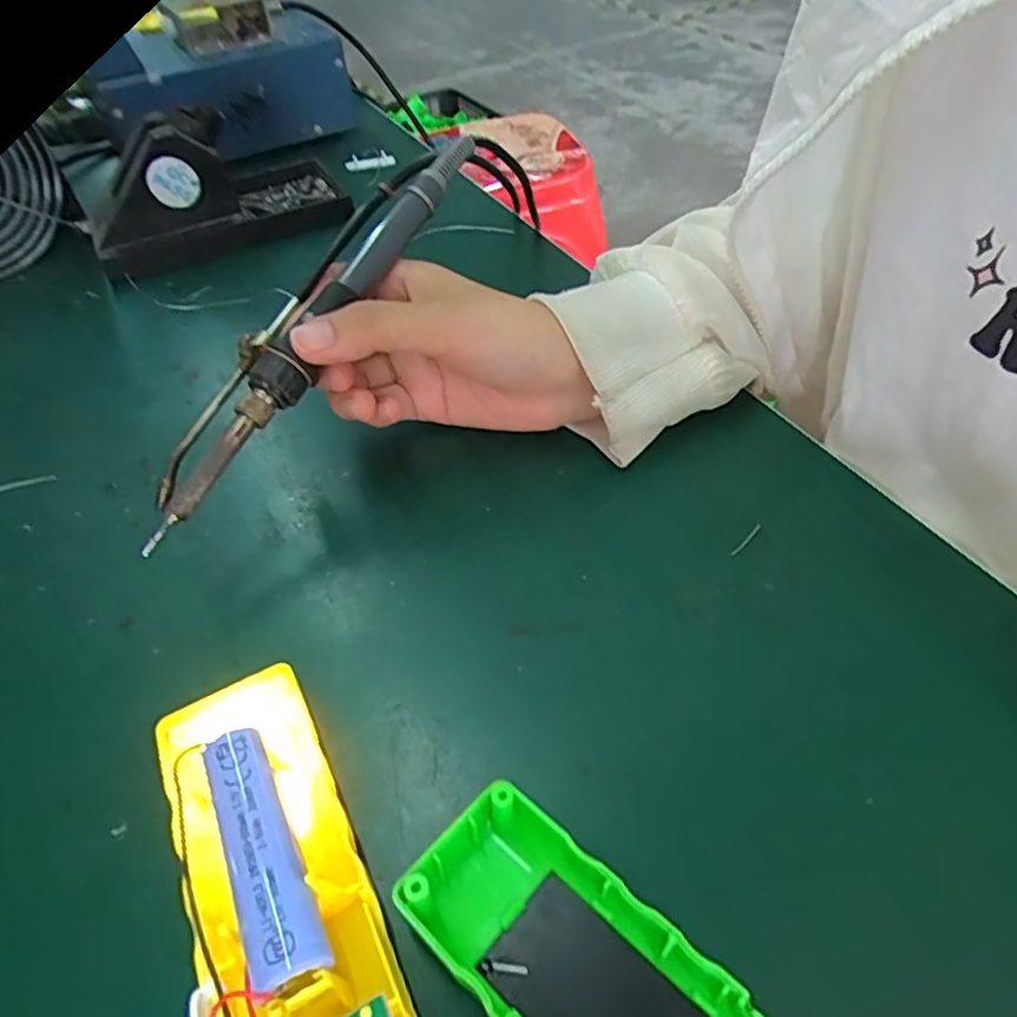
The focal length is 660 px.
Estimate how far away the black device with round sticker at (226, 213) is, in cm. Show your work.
Opposite edges: (95, 253), (337, 184)
Real size across the line of sight ≈ 16.1 cm
Size in the image = √((337 − 95)² + (253 − 184)²) = 252 px
Depth = focal length × real size / size in the image = 660 × 16.1 / 252 = 42.2 cm
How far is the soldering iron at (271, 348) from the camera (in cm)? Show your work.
Opposite edges: (475, 149), (141, 550)
Real size across the line of sight ≈ 20.3 cm
Size in the image = √((475 − 141)² + (550 − 149)²) = 522 px
Depth = focal length × real size / size in the image = 660 × 20.3 / 522 = 25.7 cm
